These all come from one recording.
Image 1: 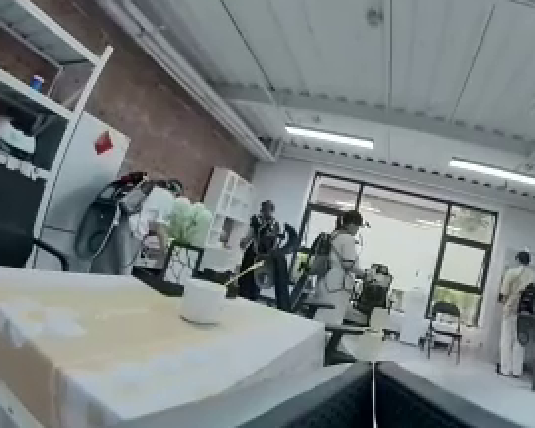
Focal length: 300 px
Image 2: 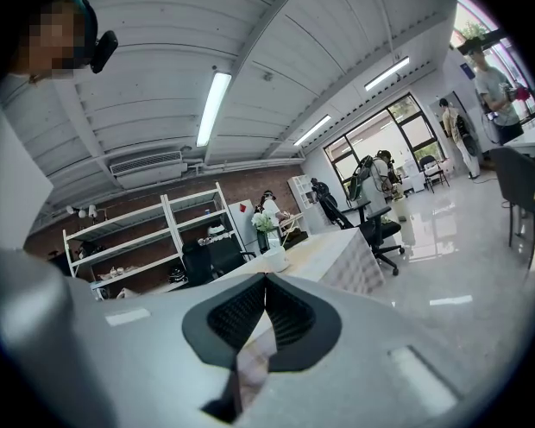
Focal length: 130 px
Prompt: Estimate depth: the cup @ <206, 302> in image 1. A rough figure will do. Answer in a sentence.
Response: It's about 2 ft away.

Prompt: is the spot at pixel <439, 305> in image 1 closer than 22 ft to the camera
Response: yes

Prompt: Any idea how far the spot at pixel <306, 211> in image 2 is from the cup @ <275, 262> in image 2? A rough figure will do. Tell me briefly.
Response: About 12 ft, straight-line.

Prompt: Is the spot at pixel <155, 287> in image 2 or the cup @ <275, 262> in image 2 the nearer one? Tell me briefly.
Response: Going with the cup @ <275, 262> in image 2.

